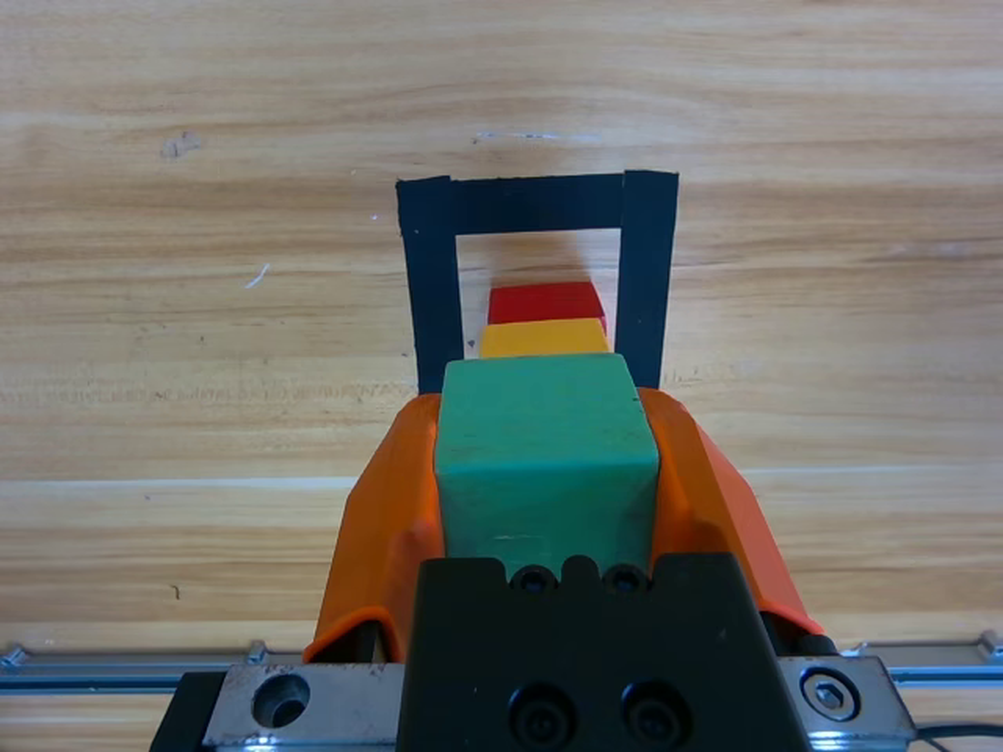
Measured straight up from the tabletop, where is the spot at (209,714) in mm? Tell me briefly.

It's 186 millimetres up.

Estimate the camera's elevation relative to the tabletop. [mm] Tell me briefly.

The camera is at 233 millimetres.

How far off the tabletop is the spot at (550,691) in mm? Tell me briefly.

Its height is 189 millimetres.

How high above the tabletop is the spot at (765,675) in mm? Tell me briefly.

It's 188 millimetres up.

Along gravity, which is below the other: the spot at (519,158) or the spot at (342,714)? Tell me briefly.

It's the spot at (519,158).

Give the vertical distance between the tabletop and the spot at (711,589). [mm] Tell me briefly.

Its height is 177 millimetres.

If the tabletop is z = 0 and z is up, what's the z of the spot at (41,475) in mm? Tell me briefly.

It's 0 millimetres up.

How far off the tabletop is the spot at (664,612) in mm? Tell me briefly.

It's 180 millimetres up.

